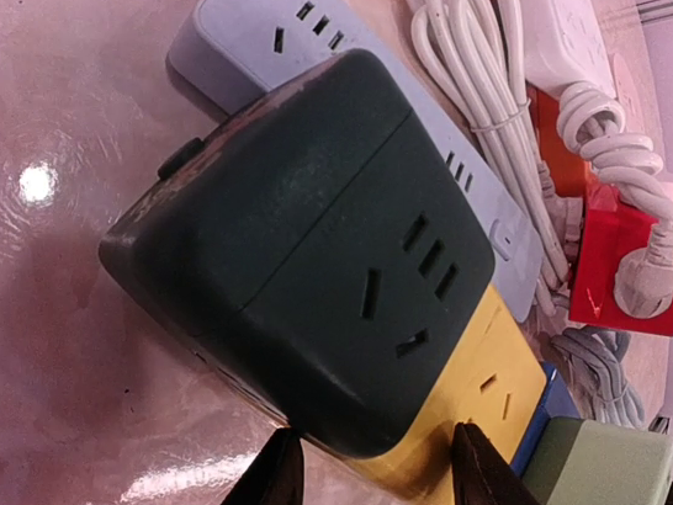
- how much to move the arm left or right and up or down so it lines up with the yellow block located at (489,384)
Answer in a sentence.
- Move the gripper 3.0 centimeters right and 0.4 centimeters up.
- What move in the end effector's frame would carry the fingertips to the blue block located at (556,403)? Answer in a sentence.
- In the tool frame, the offset from the fingertips to the blue block located at (556,403) is 6.2 centimeters right, 2.3 centimeters down and 2.8 centimeters forward.
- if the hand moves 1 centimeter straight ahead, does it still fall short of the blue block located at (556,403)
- Yes.
